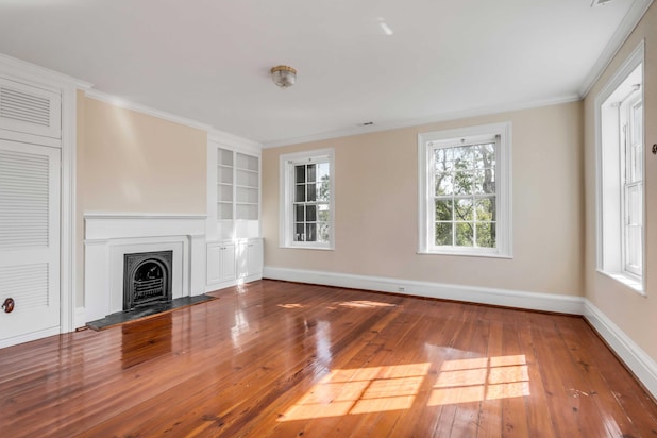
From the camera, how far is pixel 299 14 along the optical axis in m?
2.27

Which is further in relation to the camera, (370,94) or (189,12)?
(370,94)

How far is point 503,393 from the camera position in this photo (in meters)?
2.14

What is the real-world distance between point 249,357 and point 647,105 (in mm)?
3495

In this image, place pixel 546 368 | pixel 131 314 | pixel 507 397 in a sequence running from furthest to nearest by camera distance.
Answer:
pixel 131 314 > pixel 546 368 > pixel 507 397

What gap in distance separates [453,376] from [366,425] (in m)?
0.90

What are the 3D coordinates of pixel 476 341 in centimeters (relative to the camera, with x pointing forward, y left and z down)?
(304, -139, 115)

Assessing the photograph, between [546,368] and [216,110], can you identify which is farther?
[216,110]

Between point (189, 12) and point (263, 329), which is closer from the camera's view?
point (189, 12)

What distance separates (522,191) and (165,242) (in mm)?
4732

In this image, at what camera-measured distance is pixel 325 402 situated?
202 cm

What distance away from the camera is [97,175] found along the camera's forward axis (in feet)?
12.0

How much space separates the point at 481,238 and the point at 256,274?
3.85 meters

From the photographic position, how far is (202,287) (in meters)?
4.84

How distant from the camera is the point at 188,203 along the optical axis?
4.71 metres

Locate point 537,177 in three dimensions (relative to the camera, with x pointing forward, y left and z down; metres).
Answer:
(3.95, -2.56, -0.52)

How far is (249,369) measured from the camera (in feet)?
8.10

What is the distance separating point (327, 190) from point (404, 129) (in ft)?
5.43

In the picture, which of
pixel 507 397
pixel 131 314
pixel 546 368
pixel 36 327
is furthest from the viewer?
pixel 131 314

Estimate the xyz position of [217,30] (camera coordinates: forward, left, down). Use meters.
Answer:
(2.45, 0.85, -1.45)

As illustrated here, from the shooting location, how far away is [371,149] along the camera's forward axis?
5070mm

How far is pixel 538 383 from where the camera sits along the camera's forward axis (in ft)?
7.47

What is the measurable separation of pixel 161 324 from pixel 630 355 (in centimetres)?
425
